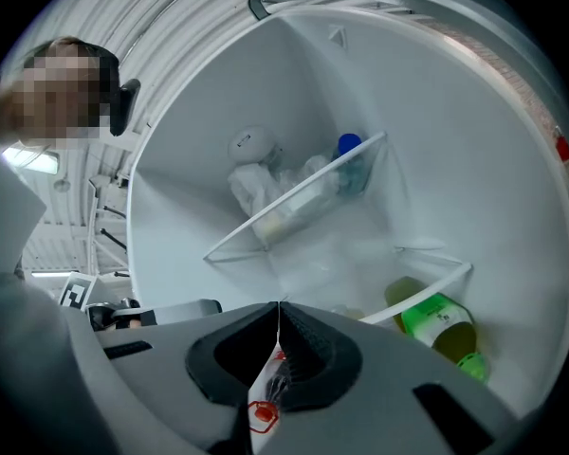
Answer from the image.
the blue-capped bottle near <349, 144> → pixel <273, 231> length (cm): 25
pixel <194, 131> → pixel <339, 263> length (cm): 50
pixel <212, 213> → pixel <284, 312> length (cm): 38
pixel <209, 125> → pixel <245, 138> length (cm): 9
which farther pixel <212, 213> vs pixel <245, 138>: pixel <212, 213>
